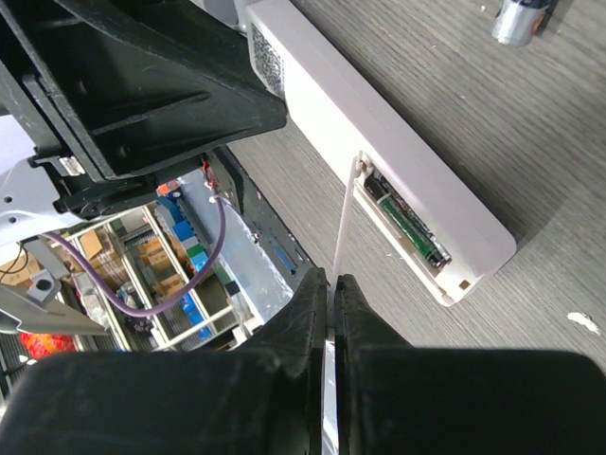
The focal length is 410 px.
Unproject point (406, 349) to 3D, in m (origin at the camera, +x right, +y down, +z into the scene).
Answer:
(0.009, 0.010, 0.034)

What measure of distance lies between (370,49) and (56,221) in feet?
1.181

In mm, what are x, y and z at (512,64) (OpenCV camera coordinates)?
(55, -42, 102)

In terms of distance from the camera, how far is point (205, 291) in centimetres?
340.2

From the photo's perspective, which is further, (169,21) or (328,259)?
(328,259)

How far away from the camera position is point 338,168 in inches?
6.75

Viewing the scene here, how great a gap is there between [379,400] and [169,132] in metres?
0.176

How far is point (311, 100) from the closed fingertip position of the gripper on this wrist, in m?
0.069

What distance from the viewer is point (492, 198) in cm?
13.0

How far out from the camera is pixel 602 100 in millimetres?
86

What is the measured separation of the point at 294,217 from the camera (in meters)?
0.328

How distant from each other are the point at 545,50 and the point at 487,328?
11.7 cm

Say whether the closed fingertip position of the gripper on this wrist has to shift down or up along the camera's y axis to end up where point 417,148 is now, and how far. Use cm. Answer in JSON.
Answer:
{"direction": "up", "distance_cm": 4.5}

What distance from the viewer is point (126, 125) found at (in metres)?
0.178

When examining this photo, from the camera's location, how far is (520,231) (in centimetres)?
12.6

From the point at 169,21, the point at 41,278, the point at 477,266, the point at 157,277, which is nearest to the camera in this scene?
the point at 477,266

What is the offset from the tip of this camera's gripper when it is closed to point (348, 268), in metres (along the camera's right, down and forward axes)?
(0.021, 0.011, 0.130)

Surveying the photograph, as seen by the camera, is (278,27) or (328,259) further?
(328,259)

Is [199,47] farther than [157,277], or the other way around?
[157,277]

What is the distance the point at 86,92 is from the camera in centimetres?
16.3

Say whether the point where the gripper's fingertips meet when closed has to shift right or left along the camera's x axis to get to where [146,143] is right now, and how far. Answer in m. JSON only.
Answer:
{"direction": "left", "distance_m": 0.079}

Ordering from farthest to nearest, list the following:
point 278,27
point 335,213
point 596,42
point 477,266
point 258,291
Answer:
1. point 258,291
2. point 335,213
3. point 278,27
4. point 477,266
5. point 596,42

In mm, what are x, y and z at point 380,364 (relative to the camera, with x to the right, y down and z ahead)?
(6, 11, 33)

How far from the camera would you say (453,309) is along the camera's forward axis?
0.186 metres

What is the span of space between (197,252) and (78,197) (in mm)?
495

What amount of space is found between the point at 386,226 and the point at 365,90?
0.171 feet

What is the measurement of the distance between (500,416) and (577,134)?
0.092 meters
